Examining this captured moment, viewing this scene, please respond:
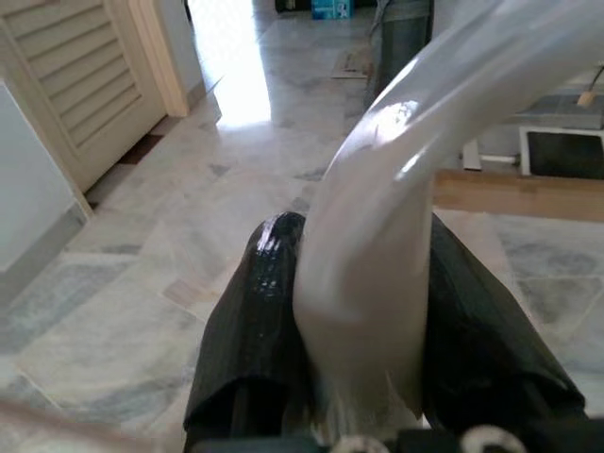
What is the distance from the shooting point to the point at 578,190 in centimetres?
96.3

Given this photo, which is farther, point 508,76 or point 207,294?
point 207,294

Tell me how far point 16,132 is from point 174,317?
2.015 feet

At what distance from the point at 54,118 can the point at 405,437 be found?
54.91 inches

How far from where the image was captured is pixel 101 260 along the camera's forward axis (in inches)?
42.21

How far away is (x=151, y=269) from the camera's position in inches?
40.52

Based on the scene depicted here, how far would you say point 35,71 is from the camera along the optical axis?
109.5cm

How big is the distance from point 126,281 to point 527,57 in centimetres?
108.2

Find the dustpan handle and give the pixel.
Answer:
[378, 227]

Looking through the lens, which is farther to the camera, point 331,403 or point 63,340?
point 63,340

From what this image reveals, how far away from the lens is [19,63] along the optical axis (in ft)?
3.423

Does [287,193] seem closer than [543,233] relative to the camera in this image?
No

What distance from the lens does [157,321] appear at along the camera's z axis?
35.63 inches

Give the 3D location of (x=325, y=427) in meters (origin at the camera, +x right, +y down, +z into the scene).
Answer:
(0.004, 0.034, 0.064)

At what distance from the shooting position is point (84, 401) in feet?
2.606

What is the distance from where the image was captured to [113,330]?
900 mm

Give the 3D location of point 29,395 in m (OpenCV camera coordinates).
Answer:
(-0.582, 0.368, 0.814)
